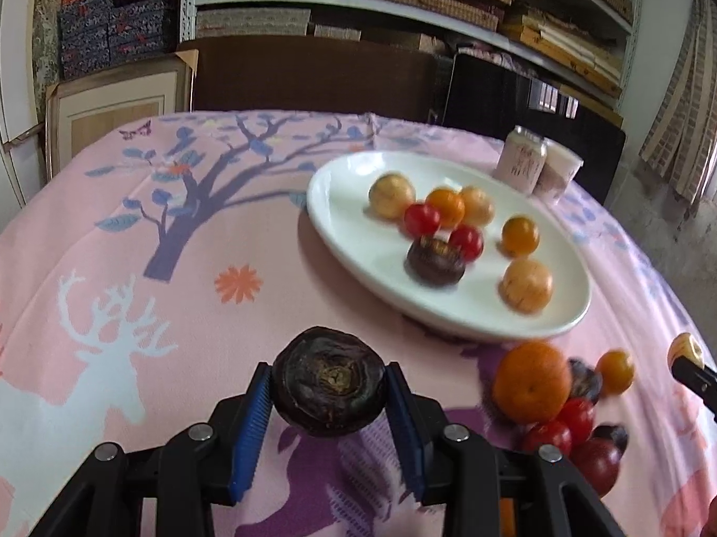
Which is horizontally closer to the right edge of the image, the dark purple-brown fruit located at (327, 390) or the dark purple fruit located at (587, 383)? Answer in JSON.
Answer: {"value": "the dark purple fruit"}
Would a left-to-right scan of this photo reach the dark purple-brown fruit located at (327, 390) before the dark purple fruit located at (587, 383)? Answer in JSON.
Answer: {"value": "yes"}
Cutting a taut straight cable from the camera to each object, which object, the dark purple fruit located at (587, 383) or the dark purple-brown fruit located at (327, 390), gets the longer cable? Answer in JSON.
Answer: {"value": "the dark purple fruit"}
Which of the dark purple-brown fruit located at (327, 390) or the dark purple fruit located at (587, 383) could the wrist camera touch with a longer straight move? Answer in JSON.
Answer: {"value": "the dark purple fruit"}
